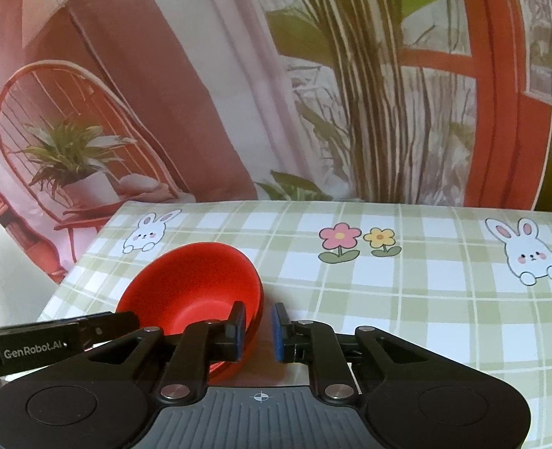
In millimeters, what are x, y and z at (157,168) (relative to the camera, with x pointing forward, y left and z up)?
(406, 183, 90)

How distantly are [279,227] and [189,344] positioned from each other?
0.788 ft

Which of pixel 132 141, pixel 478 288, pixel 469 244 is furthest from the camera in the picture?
pixel 132 141

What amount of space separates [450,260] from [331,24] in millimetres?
238

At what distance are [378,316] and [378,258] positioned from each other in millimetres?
61

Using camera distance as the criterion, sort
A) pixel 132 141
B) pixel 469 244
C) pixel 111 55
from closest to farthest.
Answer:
pixel 469 244 → pixel 111 55 → pixel 132 141

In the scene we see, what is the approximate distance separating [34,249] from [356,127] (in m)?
0.935

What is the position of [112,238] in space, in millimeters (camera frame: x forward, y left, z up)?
(391, 258, -19)

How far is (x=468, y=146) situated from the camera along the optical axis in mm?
244

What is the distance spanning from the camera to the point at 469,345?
6.13 inches

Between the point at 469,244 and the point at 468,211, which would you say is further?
the point at 468,211

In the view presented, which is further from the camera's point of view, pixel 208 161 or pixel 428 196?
pixel 208 161

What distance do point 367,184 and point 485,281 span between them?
191 mm

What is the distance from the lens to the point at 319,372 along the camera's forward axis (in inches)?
2.41

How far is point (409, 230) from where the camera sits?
259 mm

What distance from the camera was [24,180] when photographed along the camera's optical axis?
44.2cm

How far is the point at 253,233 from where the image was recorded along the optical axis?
0.313 metres

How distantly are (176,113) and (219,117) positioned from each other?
58mm

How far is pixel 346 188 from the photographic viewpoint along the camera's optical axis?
35.6 cm

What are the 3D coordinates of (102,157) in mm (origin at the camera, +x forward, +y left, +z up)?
(393, 286, 117)

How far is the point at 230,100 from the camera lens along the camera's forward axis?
294mm

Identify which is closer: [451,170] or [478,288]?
[478,288]

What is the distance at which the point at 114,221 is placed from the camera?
0.433 meters
